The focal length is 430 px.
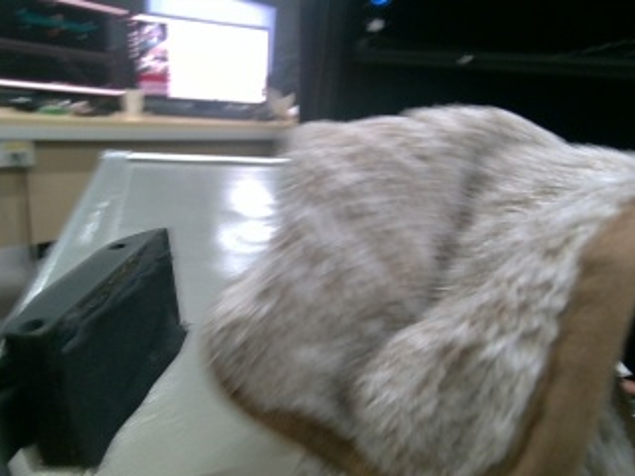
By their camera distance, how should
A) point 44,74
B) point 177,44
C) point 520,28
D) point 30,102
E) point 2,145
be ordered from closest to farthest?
point 520,28
point 2,145
point 30,102
point 44,74
point 177,44

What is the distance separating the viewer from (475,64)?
3.615 ft

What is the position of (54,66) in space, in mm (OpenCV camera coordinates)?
(-1007, -660, 1700)

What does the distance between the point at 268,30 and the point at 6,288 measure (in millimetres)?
1563

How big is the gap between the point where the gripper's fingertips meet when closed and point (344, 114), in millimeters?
1520

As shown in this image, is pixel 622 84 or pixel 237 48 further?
pixel 237 48

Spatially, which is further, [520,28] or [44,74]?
[44,74]

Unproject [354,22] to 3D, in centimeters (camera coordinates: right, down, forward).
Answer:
(12.5, -72.2, 143.4)

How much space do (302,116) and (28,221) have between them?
3.213ft

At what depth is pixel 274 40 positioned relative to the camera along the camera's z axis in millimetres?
2090

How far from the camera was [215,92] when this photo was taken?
2054 mm

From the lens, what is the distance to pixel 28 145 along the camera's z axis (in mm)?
1378

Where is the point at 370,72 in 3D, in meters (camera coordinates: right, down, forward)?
(0.176, -0.550, 1.420)

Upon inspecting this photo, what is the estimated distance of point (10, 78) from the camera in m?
1.64

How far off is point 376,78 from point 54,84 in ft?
4.09

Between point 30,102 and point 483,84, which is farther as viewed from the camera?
point 30,102

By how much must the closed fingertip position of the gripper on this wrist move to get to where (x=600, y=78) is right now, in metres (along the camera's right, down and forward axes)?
(0.589, -0.344, 0.771)

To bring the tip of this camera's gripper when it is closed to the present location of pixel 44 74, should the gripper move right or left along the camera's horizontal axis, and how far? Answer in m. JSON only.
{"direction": "left", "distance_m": 1.054}

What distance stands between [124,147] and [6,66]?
55.2 cm

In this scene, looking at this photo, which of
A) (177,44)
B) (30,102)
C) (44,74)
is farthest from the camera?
(177,44)

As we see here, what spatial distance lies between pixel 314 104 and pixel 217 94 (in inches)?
27.87

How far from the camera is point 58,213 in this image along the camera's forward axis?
1.49 m

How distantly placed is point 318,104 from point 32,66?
3.569 ft

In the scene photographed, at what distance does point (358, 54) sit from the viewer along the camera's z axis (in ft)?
4.70

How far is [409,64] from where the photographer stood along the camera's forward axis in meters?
1.28

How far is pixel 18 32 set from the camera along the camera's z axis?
161.6 centimetres
